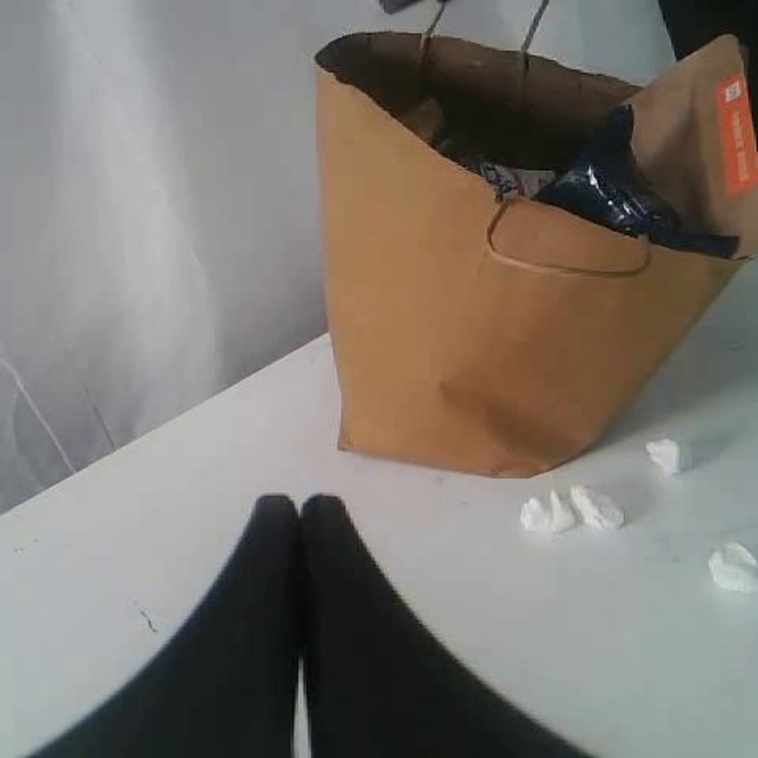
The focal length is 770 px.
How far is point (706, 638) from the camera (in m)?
0.352
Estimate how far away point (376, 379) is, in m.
0.534
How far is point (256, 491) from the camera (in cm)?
60.7
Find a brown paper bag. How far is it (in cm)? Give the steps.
Pixel: (496, 327)
Endpoints: (327, 255), (752, 255)
Size in the image = 752 − 327 = 425 px
Real size ≈ 25.0 cm
Depth = focal length × real size / size in the image = 770 × 25.0 / 425 = 45.3 cm
